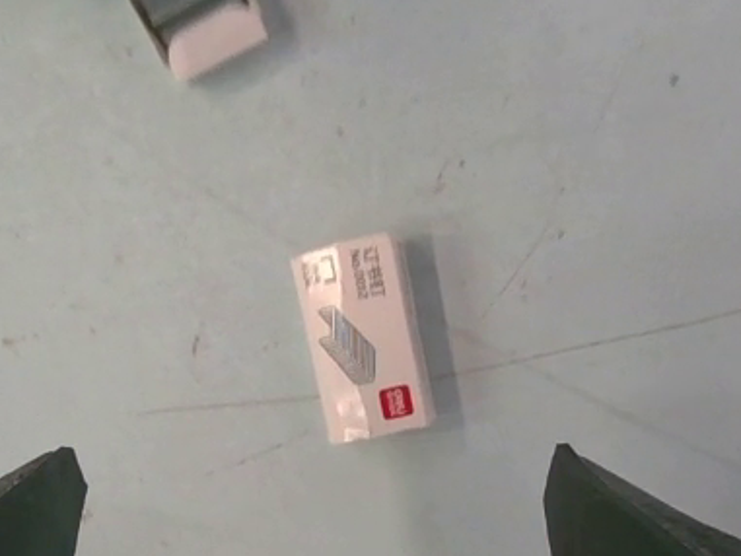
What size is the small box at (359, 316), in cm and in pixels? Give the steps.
True size: about 5.3 cm
Edges: (343, 242), (384, 434)
Size in the image = sqrt((384 - 343)^2 + (434 - 242)^2) = 196 px
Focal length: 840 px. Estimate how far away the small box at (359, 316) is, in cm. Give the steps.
Depth = focal length * true size / size in the image = 840 * 5.3 / 196 = 22.7 cm
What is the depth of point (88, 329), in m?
0.258
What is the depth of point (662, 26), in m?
0.237
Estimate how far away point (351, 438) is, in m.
0.231
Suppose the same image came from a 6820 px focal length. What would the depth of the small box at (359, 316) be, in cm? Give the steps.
Depth = focal length * true size / size in the image = 6820 * 5.3 / 196 = 184.4 cm
